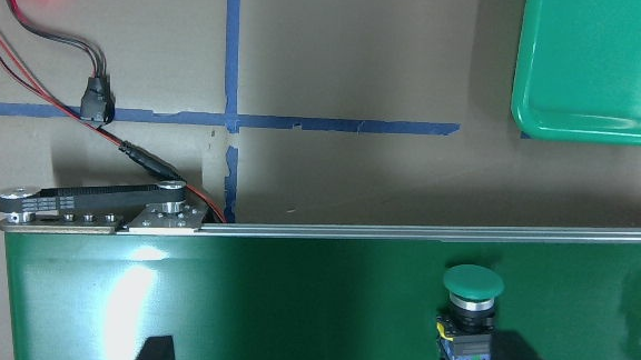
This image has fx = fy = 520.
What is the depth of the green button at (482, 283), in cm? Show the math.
Actual size ≈ 3.9 cm
Endpoints: (445, 276), (504, 288)
Size in pixels = √((504 − 445)² + (288 − 276)²) = 60 px
Distance from the camera = focal length × actual size / size in pixels = 520 × 3.9 / 60 = 33.8 cm
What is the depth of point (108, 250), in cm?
35.5
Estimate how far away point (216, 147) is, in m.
0.42
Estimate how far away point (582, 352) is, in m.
0.38
